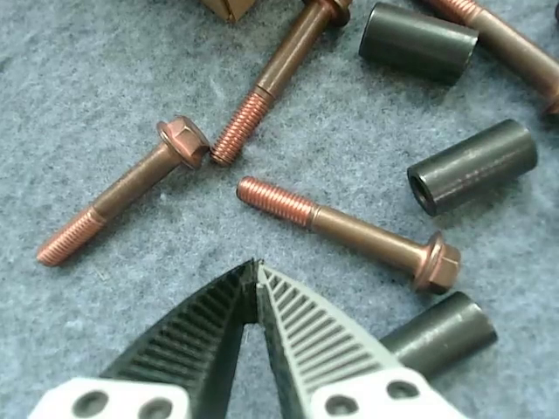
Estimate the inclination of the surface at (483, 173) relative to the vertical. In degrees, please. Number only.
73

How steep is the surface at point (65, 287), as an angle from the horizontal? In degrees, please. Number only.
0

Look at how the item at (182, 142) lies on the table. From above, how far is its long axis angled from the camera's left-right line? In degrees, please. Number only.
40

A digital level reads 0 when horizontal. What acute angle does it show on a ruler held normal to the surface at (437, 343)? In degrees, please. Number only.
81

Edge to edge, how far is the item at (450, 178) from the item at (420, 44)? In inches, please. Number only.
0.8

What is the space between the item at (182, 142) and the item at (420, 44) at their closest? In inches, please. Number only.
2.4

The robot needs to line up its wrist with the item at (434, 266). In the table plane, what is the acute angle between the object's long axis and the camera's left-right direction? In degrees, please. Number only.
19

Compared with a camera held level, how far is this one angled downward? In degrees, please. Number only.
80

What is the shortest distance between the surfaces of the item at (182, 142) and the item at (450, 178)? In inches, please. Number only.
2.6

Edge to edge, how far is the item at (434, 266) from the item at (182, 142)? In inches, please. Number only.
0.6

